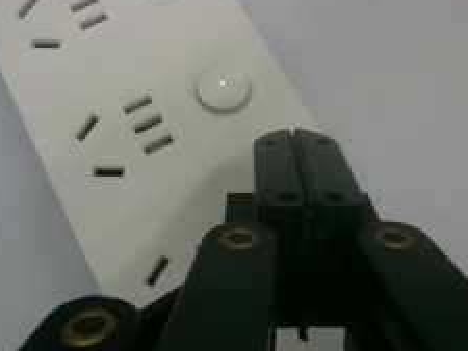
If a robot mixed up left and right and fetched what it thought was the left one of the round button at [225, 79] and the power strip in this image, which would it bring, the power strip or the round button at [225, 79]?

the round button

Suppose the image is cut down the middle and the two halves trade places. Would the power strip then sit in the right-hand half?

yes

